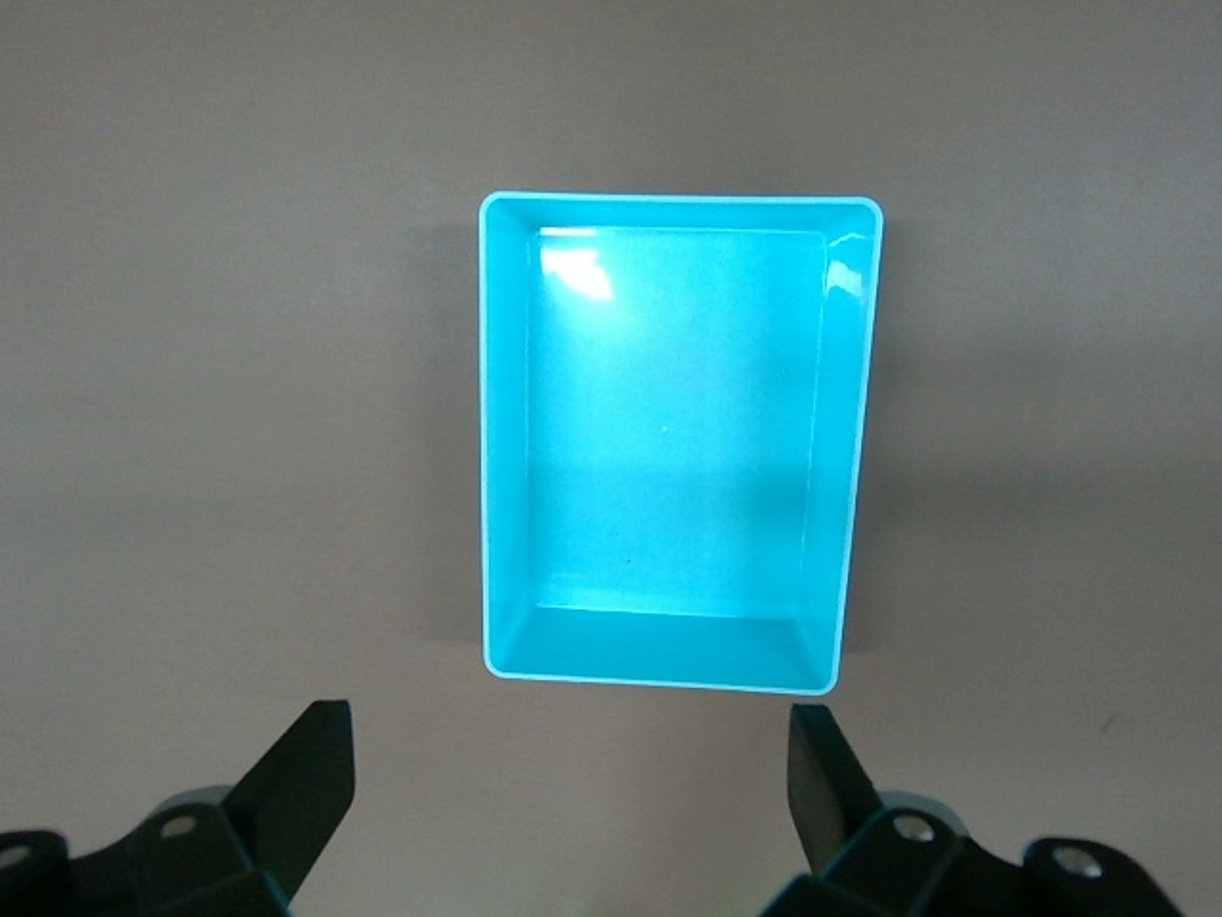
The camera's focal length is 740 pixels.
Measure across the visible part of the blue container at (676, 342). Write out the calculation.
Physical span ≈ 24.3 cm
Edges: (481, 439), (859, 446)
Span in pixels = √((859 − 481)² + (446 − 439)²) = 378 px
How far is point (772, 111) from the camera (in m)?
0.52
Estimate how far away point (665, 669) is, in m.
0.52
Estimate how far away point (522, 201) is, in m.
0.45
